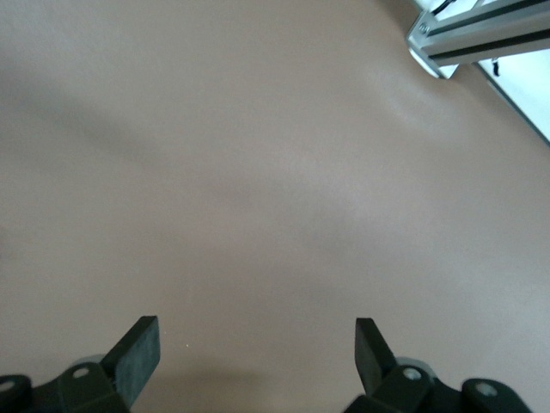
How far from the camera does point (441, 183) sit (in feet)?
1.557

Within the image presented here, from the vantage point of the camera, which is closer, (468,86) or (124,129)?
(124,129)

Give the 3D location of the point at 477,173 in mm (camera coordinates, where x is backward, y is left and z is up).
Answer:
(-486, -294, 54)

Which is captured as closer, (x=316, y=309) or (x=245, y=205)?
(x=245, y=205)

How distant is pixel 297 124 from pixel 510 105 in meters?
0.319

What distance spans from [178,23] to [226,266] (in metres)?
0.278

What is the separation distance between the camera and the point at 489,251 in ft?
1.759

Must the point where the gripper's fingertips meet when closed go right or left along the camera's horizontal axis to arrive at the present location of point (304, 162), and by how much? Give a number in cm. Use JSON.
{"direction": "right", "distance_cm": 4.4}

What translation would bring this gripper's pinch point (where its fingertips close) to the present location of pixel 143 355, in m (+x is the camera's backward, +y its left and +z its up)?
(0.031, 0.044, 0.004)

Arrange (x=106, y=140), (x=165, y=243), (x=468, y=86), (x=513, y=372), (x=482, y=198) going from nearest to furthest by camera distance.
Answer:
(x=106, y=140)
(x=165, y=243)
(x=468, y=86)
(x=482, y=198)
(x=513, y=372)

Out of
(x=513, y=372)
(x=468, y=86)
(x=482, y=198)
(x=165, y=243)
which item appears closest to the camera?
(x=165, y=243)

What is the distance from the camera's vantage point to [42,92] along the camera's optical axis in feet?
1.060

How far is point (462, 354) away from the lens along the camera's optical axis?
0.589 m

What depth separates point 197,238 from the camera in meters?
0.404

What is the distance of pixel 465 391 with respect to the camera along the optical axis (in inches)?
3.80

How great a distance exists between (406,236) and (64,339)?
0.466 meters

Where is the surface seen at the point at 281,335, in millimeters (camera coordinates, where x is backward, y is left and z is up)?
(-476, -5, -180)

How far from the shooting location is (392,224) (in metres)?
0.471

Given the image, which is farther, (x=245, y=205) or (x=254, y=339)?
(x=254, y=339)

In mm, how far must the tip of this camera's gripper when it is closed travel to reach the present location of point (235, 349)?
329

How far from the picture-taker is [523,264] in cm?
56.6

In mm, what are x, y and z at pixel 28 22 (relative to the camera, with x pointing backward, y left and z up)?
(-306, 230, 173)

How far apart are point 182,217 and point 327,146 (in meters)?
0.196

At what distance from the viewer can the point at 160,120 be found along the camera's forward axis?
1.172ft

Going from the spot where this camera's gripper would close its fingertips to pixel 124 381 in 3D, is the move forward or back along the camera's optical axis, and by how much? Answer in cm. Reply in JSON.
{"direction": "back", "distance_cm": 4.7}

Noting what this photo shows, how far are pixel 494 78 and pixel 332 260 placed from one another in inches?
12.89

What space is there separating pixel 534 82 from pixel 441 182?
0.179 meters
